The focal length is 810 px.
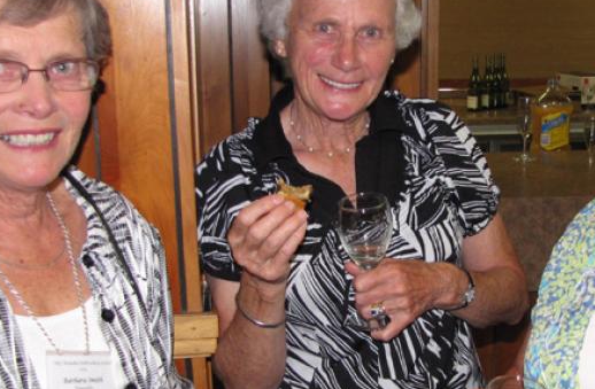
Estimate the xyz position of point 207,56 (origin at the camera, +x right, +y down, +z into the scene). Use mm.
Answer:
(-404, -622, 3804)

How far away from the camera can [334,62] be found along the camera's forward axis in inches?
80.8

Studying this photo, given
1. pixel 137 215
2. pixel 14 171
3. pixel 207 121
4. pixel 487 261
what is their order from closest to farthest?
1. pixel 14 171
2. pixel 137 215
3. pixel 487 261
4. pixel 207 121

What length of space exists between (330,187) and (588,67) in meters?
8.00

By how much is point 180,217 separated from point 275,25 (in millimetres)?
563

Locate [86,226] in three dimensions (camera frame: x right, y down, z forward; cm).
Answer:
(-45, 7, 180)

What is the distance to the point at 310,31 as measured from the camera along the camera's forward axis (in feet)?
6.89

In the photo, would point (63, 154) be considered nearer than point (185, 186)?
Yes

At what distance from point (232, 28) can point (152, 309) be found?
2254 mm

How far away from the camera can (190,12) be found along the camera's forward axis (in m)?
2.07

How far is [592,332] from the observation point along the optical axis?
64.6 inches

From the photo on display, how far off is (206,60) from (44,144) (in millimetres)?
2293

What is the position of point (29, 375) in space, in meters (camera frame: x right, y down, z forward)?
(-0.49, 0.34, 1.53)

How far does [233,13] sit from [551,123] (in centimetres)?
222

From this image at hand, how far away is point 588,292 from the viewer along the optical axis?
1.71m

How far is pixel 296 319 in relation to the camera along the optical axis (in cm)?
199

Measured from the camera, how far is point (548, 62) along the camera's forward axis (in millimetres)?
9138

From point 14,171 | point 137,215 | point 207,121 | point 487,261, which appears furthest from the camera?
point 207,121

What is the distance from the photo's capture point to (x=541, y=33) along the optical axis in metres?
9.04

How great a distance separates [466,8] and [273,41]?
7012 millimetres

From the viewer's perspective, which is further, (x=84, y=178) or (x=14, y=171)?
(x=84, y=178)

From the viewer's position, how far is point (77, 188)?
1.85m

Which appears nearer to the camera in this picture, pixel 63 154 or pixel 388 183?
pixel 63 154
